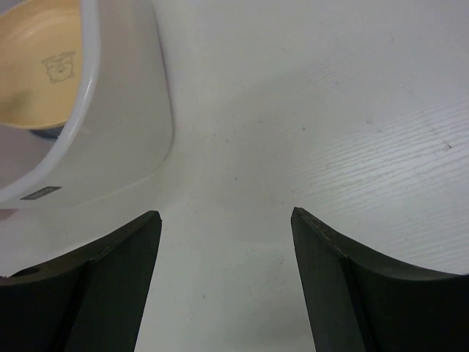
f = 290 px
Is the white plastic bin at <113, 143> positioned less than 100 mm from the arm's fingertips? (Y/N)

N

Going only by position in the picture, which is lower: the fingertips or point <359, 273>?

point <359, 273>

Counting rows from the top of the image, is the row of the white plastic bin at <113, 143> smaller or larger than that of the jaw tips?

smaller

